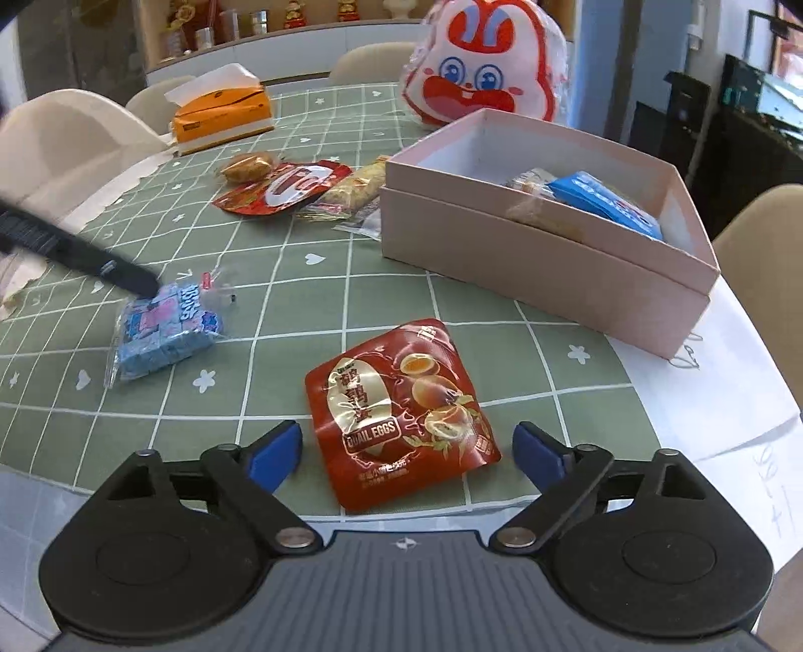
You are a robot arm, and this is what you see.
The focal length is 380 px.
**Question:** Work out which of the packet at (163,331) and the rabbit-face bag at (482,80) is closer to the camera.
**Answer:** packet

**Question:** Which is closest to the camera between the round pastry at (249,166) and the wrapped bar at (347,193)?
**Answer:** wrapped bar

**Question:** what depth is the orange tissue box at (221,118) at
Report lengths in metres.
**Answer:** 0.441

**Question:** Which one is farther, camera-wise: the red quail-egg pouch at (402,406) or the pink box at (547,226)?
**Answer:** pink box

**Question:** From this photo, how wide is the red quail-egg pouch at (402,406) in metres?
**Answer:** 0.071

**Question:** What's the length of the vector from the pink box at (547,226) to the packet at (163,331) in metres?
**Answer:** 0.214

